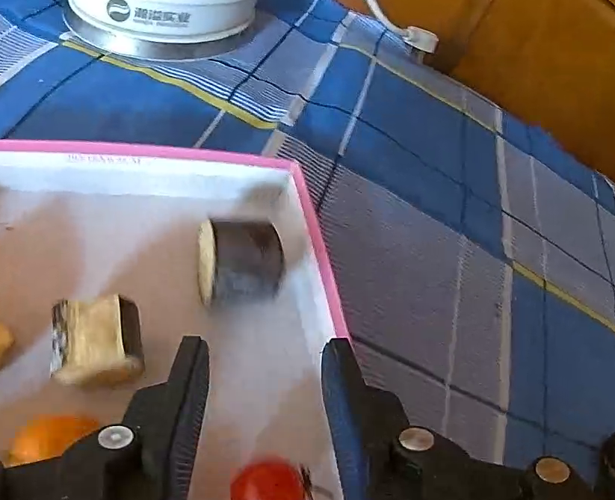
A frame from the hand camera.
camera depth of the spot at (71, 347) = 131 mm
camera depth of the spot at (292, 495) = 138 mm
camera depth of the spot at (459, 359) = 231 mm
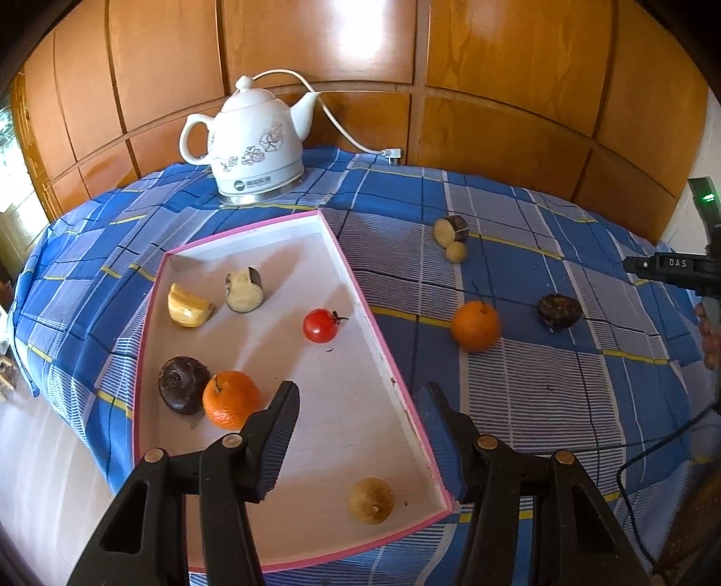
camera depth of the spot at (574, 200) = 444 mm
camera depth of the spot at (403, 464) = 156 mm
camera depth of the spot at (546, 463) = 63 mm
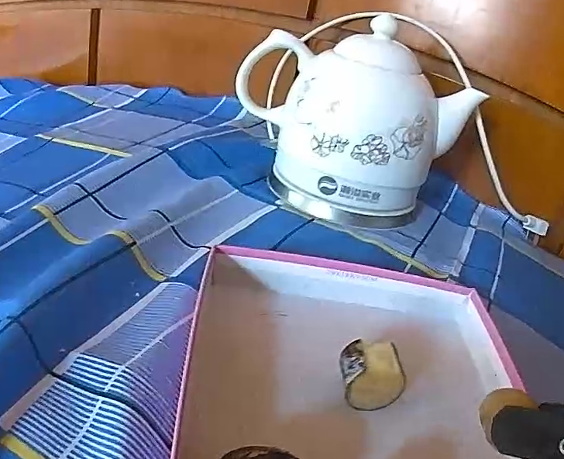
camera depth of the spot at (527, 96) = 511 mm
camera depth of the spot at (435, 264) = 402 mm
camera depth of the spot at (316, 10) = 593 mm
